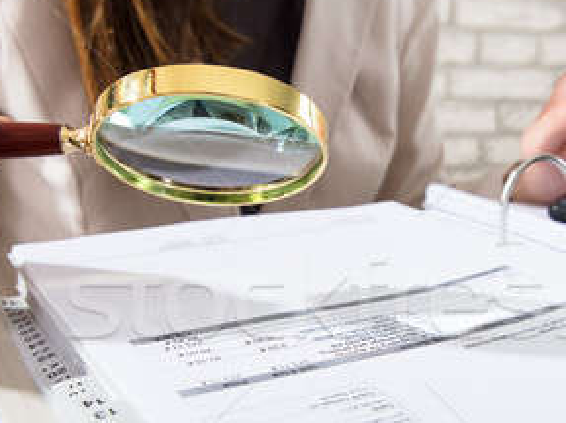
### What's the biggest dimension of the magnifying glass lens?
~0.090 m

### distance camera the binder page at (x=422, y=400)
~0.236 m

